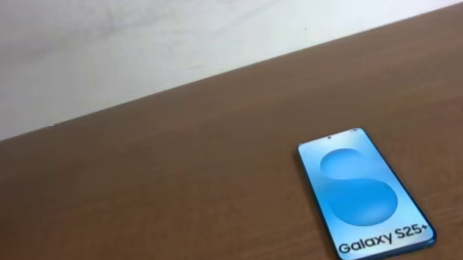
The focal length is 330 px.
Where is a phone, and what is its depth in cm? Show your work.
Location: (379, 225)
Endpoints: (320, 212), (400, 182)
Span in pixels = √((400 - 320)² + (212 - 182)²) = 85 px
Physical span ≈ 7.4 cm
Distance from the camera = focal length × physical span / span in pixels = 330 × 7.4 / 85 = 28.7 cm
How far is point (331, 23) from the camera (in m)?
0.550
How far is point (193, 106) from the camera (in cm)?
51.9
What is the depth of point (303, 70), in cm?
51.4
